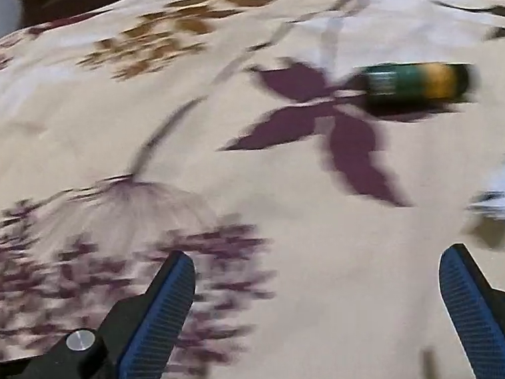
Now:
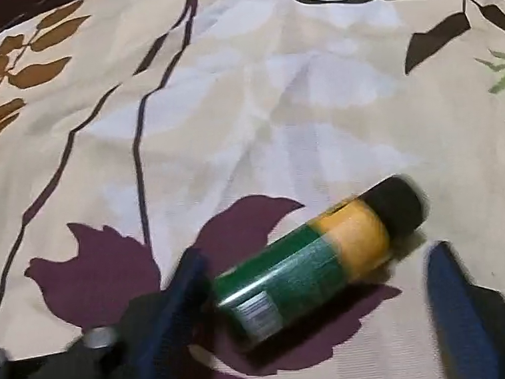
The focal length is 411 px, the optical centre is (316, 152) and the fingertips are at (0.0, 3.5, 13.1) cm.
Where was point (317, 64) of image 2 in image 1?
[437, 26]
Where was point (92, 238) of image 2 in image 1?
[292, 66]
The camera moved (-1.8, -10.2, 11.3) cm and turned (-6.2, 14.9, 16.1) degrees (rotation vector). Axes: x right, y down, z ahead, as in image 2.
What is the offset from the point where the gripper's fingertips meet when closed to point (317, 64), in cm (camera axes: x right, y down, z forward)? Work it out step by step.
Same point in image 1: (437, 26)
Lens distortion: too large to triangulate
Depth by eye ≈ 18.6 cm
Right of the camera = (x − centre x) × depth / focal length = (317 − 316) × 18.6 / 411 = 0.0 cm
Down from the camera = (y − centre y) × depth / focal length = (64 − 152) × 18.6 / 411 = -4.0 cm
From the fingertips = (right, down, depth) − fingertips = (0.0, -4.0, 18.6) − (0.0, 3.5, 13.1) = (0.0, -7.5, 5.5) cm
Between the fingers? no
